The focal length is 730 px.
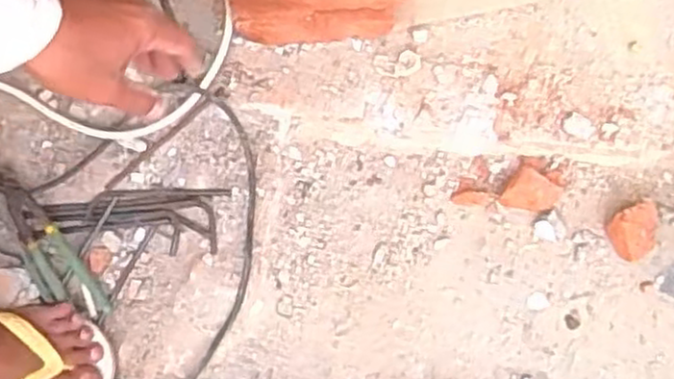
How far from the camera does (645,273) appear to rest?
2.866ft

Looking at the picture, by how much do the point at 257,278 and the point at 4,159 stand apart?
355 millimetres

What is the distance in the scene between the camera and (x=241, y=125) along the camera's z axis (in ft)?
2.961

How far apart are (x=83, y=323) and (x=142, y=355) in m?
0.078

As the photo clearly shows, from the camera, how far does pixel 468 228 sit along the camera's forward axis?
0.901 m

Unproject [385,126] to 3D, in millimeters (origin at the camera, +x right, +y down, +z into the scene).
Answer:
(60, -78, 909)

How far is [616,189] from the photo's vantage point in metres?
0.913

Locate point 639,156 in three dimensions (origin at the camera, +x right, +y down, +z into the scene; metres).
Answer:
(0.367, -0.040, 0.888)

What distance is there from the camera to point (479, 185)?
3.002 ft

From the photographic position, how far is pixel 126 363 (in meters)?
0.837

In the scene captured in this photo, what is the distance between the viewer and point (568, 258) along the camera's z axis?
88.2 centimetres

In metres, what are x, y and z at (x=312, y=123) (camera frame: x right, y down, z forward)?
(-0.030, -0.082, 0.908)

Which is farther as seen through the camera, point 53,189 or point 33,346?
point 53,189

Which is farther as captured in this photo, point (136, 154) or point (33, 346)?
point (136, 154)

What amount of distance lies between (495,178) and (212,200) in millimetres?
353

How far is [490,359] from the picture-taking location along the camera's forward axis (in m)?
0.844

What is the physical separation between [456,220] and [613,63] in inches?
10.77

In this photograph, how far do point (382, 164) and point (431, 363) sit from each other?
25.5 cm

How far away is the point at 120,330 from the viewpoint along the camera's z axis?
2.783 ft

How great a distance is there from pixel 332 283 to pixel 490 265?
0.193 metres
